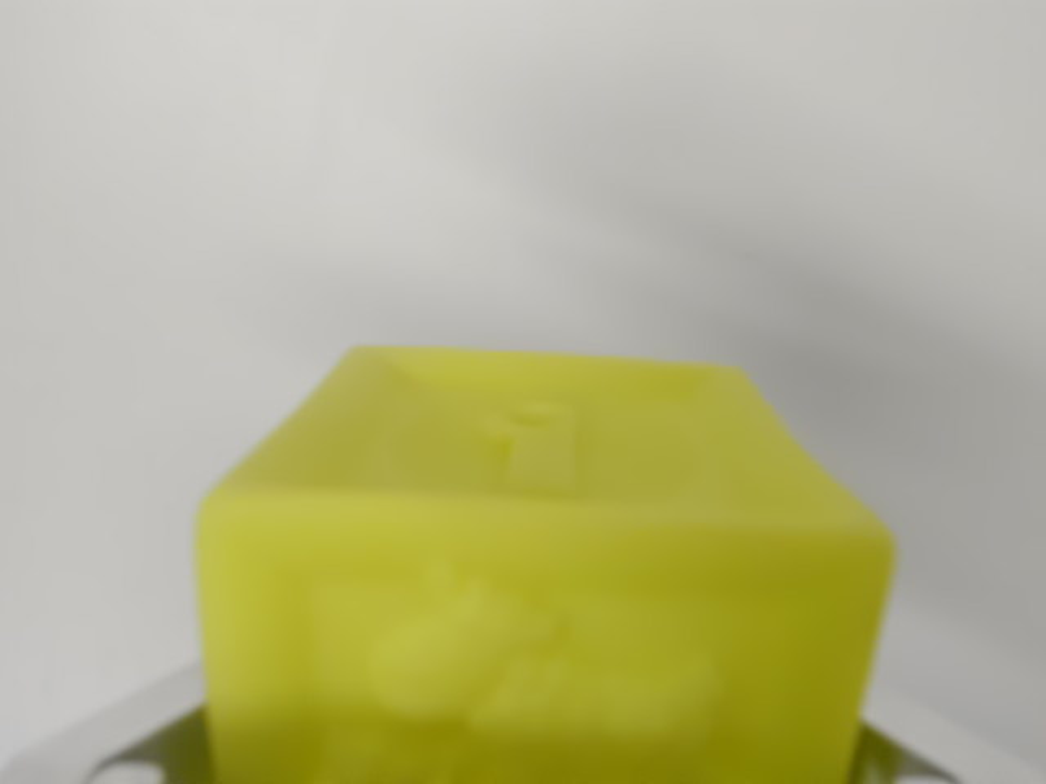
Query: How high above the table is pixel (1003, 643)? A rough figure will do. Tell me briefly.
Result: Its height is 0 in.
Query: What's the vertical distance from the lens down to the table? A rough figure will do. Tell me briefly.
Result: It's 13 in up.
